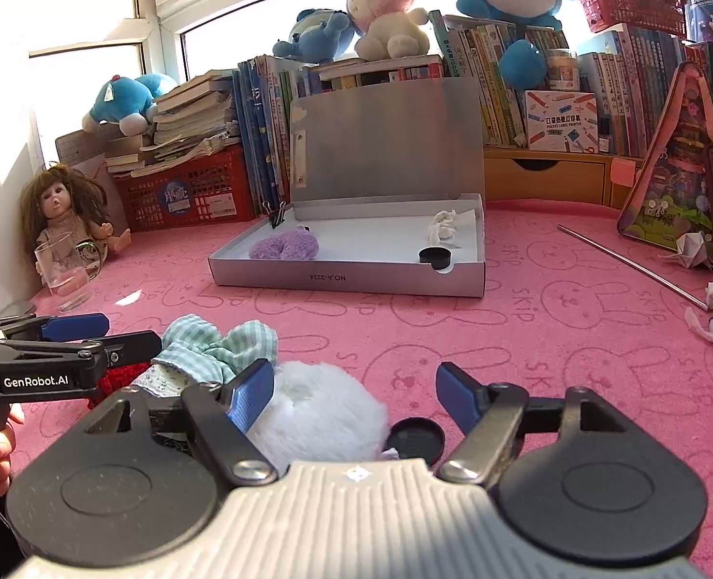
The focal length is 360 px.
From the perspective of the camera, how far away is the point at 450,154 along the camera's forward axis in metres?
0.487

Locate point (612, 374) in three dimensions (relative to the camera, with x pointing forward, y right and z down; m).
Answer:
(0.200, 0.178, 0.060)

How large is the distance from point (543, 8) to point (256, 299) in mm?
643

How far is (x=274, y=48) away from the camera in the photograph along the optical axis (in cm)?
53.5

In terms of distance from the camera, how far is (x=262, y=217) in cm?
64.1

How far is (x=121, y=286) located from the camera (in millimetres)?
450

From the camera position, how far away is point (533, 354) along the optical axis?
9.31 inches

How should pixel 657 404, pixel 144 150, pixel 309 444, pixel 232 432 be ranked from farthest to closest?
pixel 144 150
pixel 657 404
pixel 309 444
pixel 232 432

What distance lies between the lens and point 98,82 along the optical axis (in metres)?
0.618

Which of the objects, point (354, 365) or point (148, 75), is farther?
point (148, 75)

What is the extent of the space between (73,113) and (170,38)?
1.158 ft

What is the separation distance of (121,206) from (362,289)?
2.338 feet

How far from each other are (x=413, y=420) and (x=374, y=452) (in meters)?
0.051

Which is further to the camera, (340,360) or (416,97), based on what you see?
(416,97)

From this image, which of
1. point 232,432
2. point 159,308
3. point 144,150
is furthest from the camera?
point 144,150

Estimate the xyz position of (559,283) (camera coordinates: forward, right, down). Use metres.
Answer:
(0.311, 0.198, -0.005)

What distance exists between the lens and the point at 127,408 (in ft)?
0.249

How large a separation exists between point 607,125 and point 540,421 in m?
0.552

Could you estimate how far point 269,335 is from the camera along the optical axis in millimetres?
222

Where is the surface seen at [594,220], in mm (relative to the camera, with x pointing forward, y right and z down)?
(434, 346, -98)

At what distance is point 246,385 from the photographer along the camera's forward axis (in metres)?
0.104

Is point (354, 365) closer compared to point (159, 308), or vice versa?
point (354, 365)

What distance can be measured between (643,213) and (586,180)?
0.132 m
